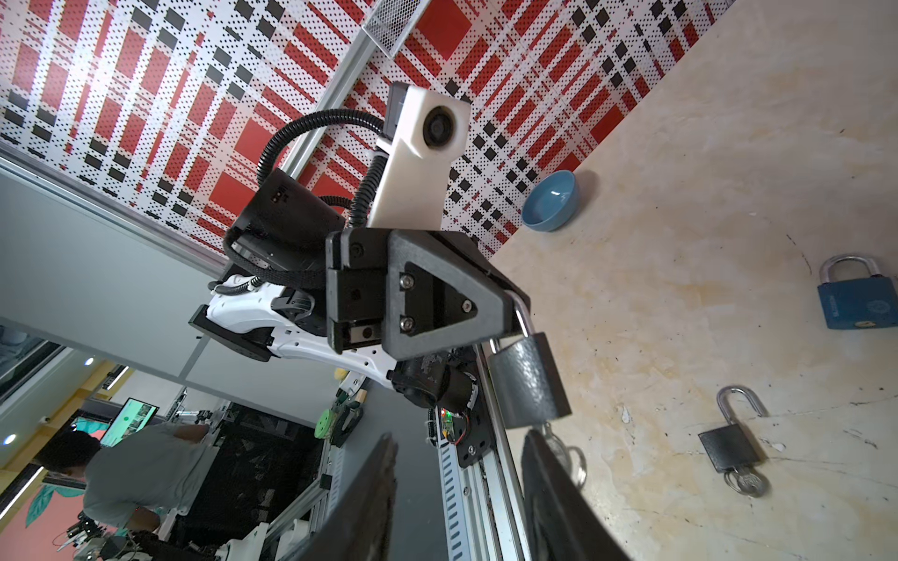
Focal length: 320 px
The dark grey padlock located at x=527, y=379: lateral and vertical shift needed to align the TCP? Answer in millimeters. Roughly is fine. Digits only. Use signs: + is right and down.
(27, -4)
